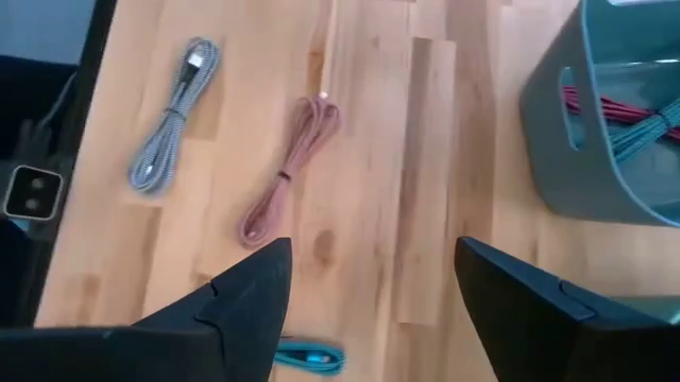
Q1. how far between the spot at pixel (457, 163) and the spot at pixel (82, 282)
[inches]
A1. 14.4

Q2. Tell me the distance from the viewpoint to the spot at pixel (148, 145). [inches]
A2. 12.8

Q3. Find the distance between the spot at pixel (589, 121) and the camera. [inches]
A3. 8.8

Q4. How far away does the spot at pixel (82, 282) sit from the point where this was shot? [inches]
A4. 12.3

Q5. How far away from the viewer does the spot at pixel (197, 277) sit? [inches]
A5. 12.3

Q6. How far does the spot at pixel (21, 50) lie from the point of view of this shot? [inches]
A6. 13.9

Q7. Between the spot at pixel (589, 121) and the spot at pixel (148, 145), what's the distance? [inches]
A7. 14.2

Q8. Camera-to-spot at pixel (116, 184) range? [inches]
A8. 12.9

